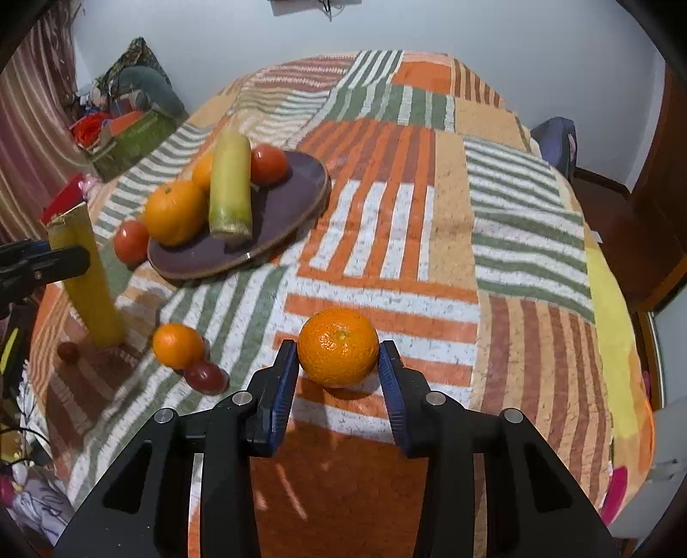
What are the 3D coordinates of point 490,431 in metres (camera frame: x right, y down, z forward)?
(0.047, 0.044, 0.061)

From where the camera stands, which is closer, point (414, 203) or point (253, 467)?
point (253, 467)

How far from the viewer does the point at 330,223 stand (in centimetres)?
20.7

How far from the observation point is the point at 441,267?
0.554 feet

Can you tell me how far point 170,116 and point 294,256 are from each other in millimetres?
1693

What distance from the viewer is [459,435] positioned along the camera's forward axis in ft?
0.194

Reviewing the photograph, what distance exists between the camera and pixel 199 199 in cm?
21.5

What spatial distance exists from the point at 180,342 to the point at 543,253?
271mm

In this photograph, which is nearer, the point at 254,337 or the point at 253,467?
the point at 253,467

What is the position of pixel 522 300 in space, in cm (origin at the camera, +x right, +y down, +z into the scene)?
(12.2, 1.1, 14.3)

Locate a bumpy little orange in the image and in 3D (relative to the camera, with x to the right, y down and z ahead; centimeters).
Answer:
[338, 347], at (0.1, 2.5, 10.6)

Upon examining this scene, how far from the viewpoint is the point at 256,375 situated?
3.61 inches

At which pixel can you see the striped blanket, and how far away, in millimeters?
(387, 258), 184 millimeters

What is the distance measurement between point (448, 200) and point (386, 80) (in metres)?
0.351

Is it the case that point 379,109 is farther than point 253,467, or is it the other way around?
point 379,109

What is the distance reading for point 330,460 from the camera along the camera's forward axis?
0.110m

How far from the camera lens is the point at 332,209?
0.697 feet

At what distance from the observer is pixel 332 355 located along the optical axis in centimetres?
10.6

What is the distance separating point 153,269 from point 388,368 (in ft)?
0.746
